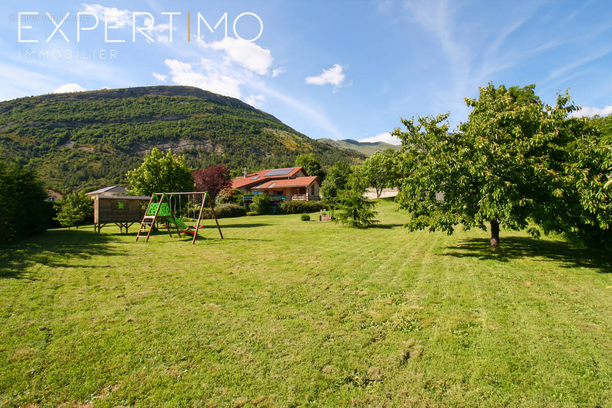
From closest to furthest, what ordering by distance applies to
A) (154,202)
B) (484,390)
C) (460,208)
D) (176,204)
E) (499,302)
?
(484,390)
(499,302)
(460,208)
(154,202)
(176,204)

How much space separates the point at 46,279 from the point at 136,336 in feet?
14.6

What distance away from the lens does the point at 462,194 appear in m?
9.44

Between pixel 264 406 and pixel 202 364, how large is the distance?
1.07 m

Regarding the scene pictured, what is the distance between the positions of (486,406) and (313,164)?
2801 inches

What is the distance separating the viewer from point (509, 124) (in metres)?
9.93

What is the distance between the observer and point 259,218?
29.1 m

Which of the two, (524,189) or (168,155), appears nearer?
(524,189)

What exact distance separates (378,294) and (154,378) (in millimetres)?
4274

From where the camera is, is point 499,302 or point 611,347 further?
point 499,302

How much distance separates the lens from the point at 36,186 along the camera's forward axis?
1550 cm

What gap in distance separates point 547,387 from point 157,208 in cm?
1566

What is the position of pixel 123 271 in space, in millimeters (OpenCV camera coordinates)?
(-4885, 1806, 7844)

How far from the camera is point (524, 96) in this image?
25.0 metres

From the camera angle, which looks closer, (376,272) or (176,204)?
(376,272)

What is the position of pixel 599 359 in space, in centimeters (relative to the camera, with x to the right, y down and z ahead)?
(370, 196, 370)

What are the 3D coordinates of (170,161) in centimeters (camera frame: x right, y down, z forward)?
(-969, -304, 2094)

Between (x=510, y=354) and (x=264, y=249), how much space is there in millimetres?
8874

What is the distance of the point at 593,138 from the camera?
27.2 feet

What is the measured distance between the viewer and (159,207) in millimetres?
14758

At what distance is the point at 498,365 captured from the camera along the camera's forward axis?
11.7ft

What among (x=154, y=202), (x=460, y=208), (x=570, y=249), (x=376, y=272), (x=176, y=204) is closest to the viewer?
(x=376, y=272)

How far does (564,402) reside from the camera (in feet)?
9.71
